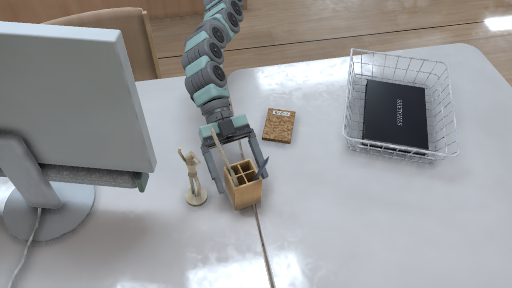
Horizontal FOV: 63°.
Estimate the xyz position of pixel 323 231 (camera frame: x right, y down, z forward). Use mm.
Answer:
(149, 193, 915)

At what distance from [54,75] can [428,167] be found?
85.3 centimetres

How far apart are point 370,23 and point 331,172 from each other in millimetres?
1972

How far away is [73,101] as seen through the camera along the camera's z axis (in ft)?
2.236

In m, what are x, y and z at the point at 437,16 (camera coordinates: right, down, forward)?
(1.210, -0.850, 2.768)

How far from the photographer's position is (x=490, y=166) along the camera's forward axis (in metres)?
1.037

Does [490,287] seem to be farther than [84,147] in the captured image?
Yes

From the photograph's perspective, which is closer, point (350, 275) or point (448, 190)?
point (350, 275)

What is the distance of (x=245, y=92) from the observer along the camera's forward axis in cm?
119.5

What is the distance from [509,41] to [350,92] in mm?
2034

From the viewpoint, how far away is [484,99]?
1.192 m

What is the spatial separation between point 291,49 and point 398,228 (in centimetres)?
177.0

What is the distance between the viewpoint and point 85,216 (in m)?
0.923

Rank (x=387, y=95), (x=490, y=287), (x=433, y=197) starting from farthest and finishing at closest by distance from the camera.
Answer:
(x=387, y=95) > (x=433, y=197) > (x=490, y=287)

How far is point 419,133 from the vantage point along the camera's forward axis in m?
1.060

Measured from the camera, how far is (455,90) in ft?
3.985

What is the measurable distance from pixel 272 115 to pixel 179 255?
17.65 inches

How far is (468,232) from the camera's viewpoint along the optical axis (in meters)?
0.919

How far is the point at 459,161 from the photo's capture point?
3.432 ft

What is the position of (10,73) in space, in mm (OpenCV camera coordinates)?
(-382, -110, 646)

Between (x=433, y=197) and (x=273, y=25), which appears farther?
(x=273, y=25)

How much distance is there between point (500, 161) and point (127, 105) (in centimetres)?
91.3

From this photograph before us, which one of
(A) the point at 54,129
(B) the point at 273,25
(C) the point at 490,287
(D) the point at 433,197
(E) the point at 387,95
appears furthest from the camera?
(B) the point at 273,25
